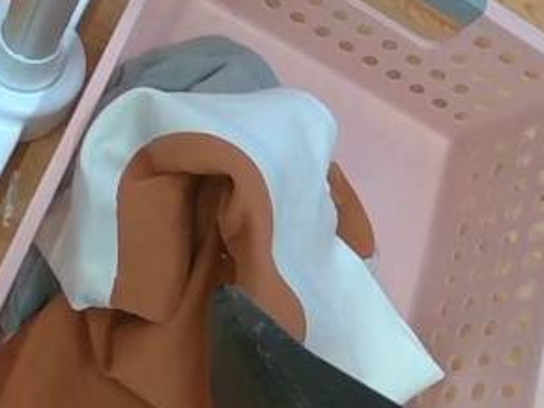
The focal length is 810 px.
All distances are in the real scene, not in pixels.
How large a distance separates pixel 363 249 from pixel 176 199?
12.7cm

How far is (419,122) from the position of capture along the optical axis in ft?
1.493

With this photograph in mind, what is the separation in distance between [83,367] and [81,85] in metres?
0.120

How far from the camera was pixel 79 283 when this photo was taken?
0.869ft

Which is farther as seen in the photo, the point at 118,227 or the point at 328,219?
the point at 328,219

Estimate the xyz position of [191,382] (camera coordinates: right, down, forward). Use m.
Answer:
(-0.030, 0.065, 0.292)

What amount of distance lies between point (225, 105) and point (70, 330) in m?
0.107

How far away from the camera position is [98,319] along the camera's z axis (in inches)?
11.46

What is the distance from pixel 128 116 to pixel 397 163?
217mm

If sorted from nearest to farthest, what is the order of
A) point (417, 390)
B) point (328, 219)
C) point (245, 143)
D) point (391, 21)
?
point (245, 143)
point (328, 219)
point (417, 390)
point (391, 21)

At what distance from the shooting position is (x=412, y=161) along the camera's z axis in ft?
1.466

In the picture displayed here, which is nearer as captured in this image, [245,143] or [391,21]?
[245,143]

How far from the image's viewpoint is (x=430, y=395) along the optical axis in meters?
0.374

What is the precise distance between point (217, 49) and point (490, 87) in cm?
14.1

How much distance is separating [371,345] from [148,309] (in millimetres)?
125

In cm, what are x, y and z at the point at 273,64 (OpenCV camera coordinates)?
(-0.1, -7.2, 42.2)

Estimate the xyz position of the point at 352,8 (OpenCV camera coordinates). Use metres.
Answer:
(0.036, -0.093, 0.396)

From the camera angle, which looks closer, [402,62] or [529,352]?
[529,352]

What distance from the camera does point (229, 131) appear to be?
244mm

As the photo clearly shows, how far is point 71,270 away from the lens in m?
0.267

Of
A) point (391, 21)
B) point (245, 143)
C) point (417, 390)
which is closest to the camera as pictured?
point (245, 143)

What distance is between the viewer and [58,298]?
0.303 meters

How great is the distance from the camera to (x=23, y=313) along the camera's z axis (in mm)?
304
